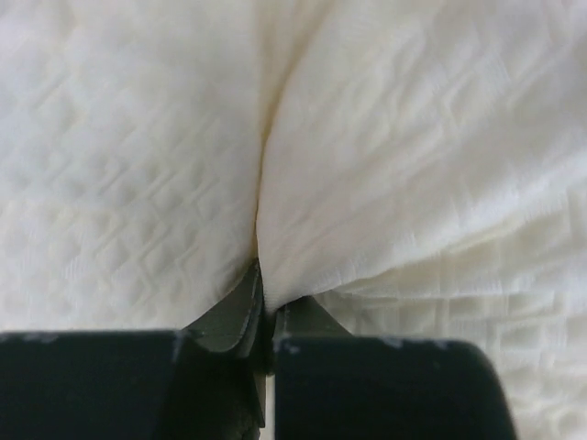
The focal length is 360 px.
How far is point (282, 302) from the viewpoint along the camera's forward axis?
0.319 ft

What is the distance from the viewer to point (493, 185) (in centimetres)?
11.2

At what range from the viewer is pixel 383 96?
0.375ft

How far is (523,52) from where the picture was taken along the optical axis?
10.9 centimetres

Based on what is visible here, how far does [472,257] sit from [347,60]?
0.258 ft

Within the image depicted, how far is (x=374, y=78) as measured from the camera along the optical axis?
11.4cm

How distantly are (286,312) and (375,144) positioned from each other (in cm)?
6.2

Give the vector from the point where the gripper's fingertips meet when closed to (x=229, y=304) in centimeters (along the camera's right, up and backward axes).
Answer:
(-1.1, -0.4, 5.5)

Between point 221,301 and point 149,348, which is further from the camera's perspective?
point 221,301

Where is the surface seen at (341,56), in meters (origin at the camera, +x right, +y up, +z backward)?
(0.016, 0.054, -0.116)

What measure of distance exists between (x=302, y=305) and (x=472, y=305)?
72 millimetres

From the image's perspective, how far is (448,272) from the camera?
12.3 centimetres

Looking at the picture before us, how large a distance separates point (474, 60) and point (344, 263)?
7.4 centimetres

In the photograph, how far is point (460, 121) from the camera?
0.12 metres

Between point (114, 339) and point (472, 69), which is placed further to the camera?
point (472, 69)

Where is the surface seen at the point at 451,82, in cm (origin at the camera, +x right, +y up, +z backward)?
(5.0, 4.4, -11.1)

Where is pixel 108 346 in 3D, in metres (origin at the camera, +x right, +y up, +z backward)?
(-0.017, -0.011, -0.033)

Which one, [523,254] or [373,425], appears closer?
[373,425]

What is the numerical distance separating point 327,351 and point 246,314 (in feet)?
0.19

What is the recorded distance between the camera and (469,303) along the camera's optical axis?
0.13 m

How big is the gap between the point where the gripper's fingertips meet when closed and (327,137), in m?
0.06

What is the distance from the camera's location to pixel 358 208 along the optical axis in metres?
0.12

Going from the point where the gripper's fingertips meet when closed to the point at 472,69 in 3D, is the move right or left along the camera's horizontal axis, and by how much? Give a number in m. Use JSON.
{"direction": "right", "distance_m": 0.061}
